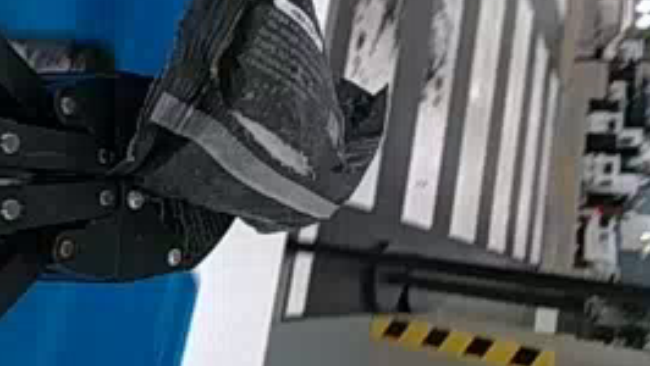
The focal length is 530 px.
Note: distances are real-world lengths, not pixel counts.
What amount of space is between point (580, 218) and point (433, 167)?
21.918ft

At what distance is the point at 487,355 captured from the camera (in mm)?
2089

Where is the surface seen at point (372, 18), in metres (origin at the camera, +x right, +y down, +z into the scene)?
(0.199, -0.676, 2.153)

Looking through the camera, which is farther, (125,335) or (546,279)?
(546,279)

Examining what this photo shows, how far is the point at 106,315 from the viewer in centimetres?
30.6

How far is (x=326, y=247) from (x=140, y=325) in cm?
139.6

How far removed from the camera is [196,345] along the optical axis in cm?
42.9

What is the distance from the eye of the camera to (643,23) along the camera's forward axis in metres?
7.767

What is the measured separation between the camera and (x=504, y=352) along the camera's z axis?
6.760ft

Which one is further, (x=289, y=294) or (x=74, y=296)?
(x=289, y=294)

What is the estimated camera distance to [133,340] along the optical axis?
0.300 m

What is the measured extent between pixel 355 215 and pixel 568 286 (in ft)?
3.326

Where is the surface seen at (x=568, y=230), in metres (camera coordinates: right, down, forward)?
(3.261, 0.645, 6.737)

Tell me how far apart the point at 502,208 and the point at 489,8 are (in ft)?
5.350

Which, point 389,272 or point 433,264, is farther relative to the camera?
point 389,272

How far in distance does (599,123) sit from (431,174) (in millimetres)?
6868

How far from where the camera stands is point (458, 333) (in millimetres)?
2186

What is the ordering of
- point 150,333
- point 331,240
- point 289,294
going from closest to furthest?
point 150,333 → point 289,294 → point 331,240

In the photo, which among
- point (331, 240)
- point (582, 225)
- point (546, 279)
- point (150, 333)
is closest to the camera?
point (150, 333)

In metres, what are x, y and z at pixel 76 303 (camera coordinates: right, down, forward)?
(-0.133, 0.066, 0.314)

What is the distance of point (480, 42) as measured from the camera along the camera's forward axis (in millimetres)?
3355

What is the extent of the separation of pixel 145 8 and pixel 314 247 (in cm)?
140.8

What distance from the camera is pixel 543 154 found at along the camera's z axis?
5.639 m
